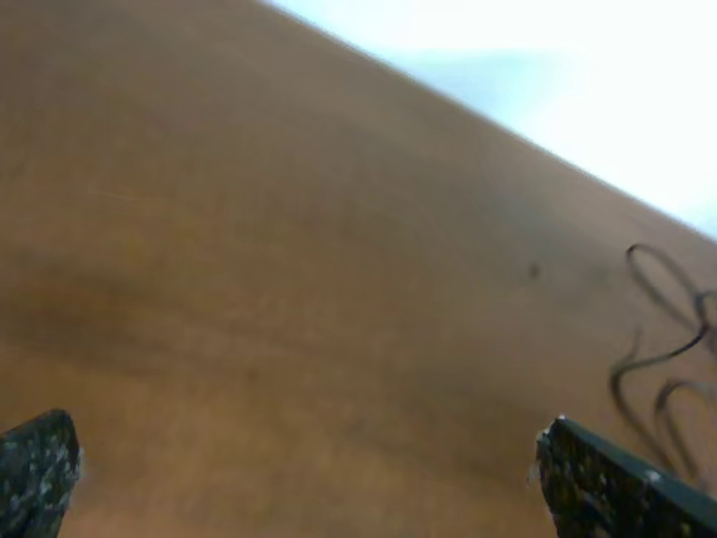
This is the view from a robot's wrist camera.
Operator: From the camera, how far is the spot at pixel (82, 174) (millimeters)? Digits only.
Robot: 240
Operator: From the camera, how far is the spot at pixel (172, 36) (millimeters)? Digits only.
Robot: 366
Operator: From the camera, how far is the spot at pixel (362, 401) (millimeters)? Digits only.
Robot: 237
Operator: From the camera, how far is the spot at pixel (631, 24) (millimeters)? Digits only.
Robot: 497
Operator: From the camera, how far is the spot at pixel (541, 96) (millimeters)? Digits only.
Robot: 549
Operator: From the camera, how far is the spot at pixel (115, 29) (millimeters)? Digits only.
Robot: 338
